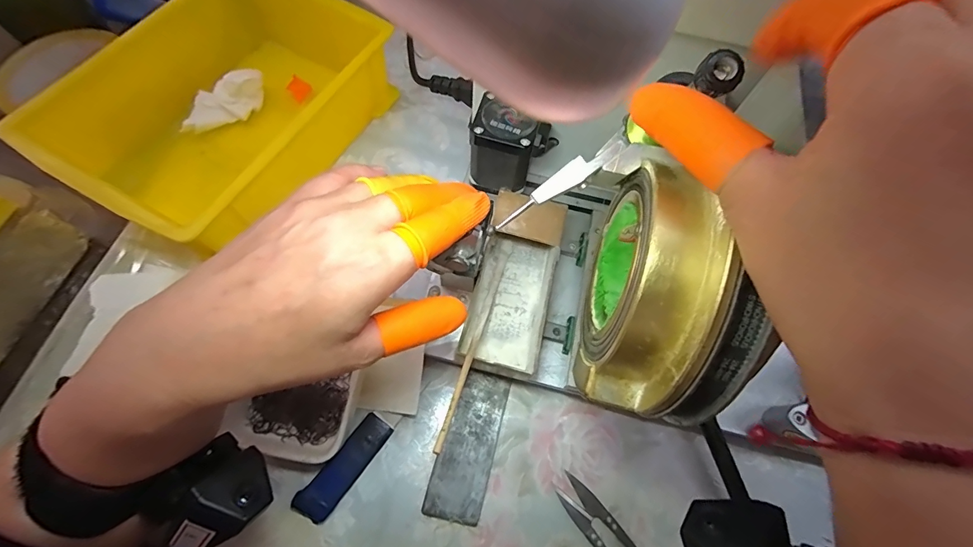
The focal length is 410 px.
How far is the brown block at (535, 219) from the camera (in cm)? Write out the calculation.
Edges: (494, 210), (564, 227)
Actual span ≈ 5.2 cm
Span in the image = √((564 - 494)² + (227 - 210)²) = 72 px
Distance = focal length × actual span / span in the image = 410 × 5.2 / 72 = 29.6 cm
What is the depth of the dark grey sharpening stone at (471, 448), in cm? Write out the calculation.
Edges: (487, 373), (448, 521)
Actual span ≈ 10.7 cm
Span in the image = √((487 - 448)² + (521 - 373)²) = 153 px
Distance = focal length × actual span / span in the image = 410 × 10.7 / 153 = 28.7 cm
